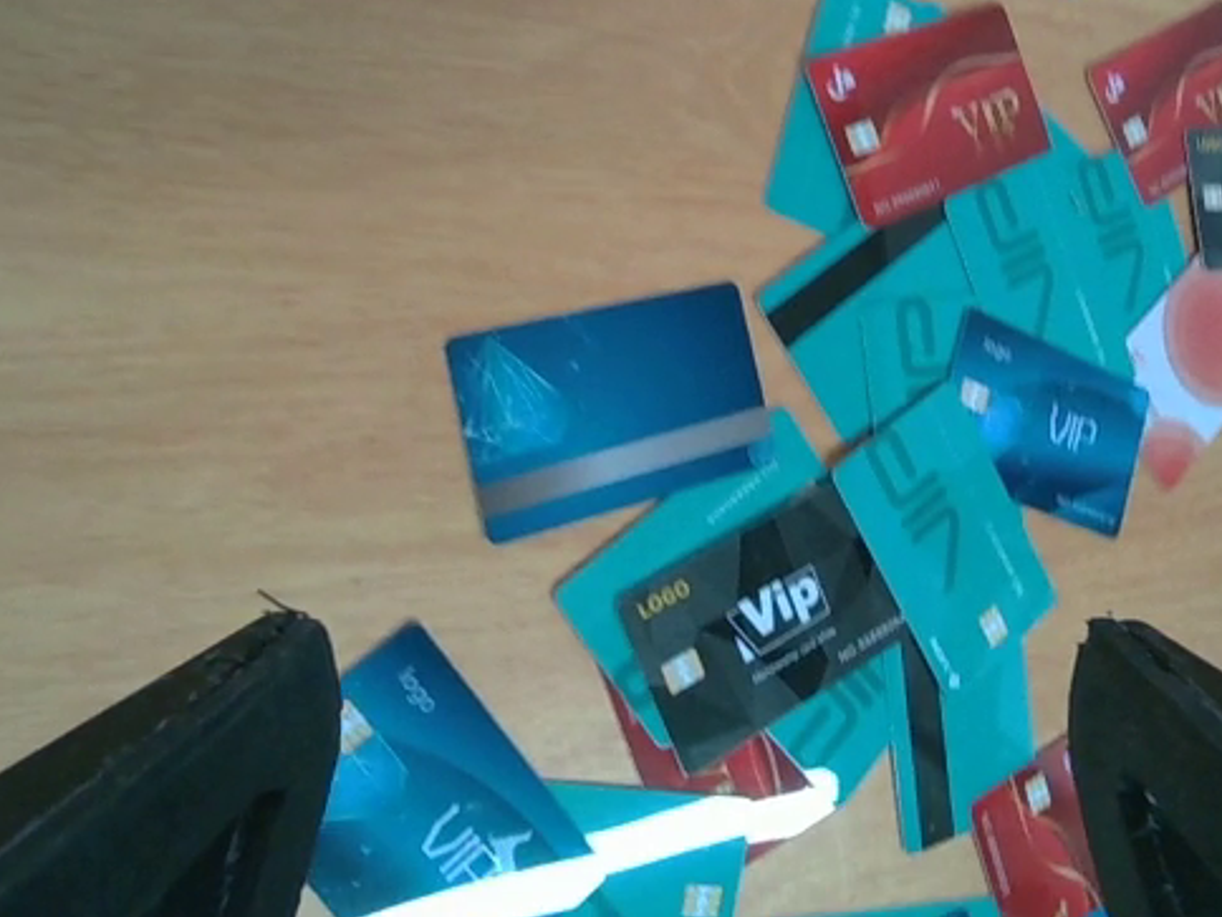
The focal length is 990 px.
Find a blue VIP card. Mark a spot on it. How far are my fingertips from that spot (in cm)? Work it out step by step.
Where the fingertips would meet: at (703, 668), depth ≈ 9.5 cm
Blue VIP card: at (607, 407), depth ≈ 26.5 cm
Forward = object depth - fingertip depth = 26.5 - 9.5 = 17.0 cm
Right of the fingertips ≈ -2.5 cm
Down from the fingertips ≈ -1.0 cm
Total distance = √(forward² + right² + down²) = √(17.0² + (-2.5)² + (-1.0)²) = 17.2 cm
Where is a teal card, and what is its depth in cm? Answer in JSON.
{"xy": [859, 8], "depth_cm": 30.9}
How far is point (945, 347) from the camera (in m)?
0.31
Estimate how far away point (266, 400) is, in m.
0.23
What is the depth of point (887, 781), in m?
0.29
